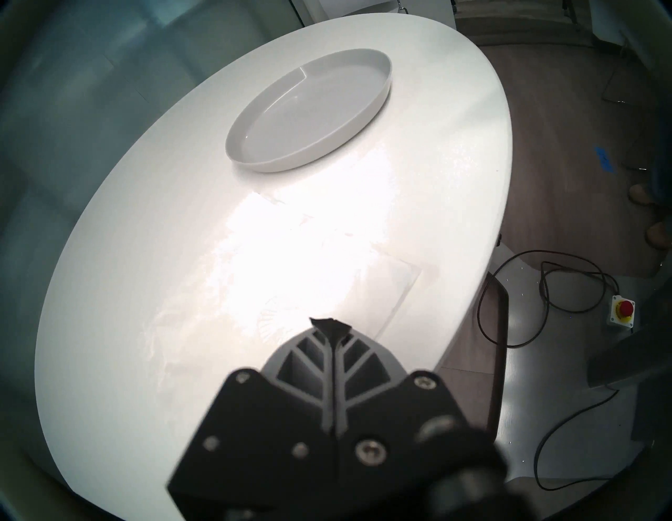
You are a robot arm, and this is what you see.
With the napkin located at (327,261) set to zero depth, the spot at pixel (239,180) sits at 95 mm.
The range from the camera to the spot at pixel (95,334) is 237 mm.
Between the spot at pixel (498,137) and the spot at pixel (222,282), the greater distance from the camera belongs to the spot at pixel (222,282).
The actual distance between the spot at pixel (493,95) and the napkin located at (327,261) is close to 179 mm.
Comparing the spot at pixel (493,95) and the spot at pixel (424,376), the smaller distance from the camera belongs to the spot at pixel (424,376).
